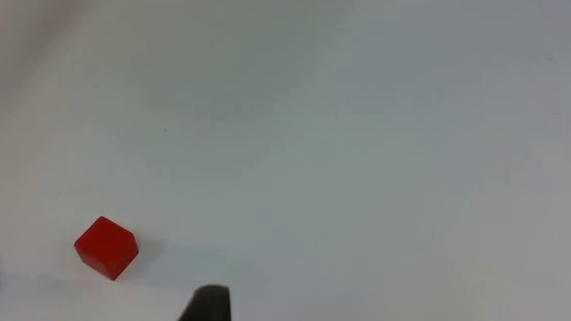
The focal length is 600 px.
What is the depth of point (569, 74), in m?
0.562
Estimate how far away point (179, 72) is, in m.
0.569
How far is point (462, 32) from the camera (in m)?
0.604
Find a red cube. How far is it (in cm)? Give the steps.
Pixel: (106, 247)
Endpoints: (88, 229), (128, 266)
Apparent size = sqrt((128 - 88)^2 + (266 - 229)^2) = 54 px
Physical size ≈ 3.9 cm
Distance from the camera = focal length * physical size / apparent size = 600 * 3.9 / 54 = 43.3 cm
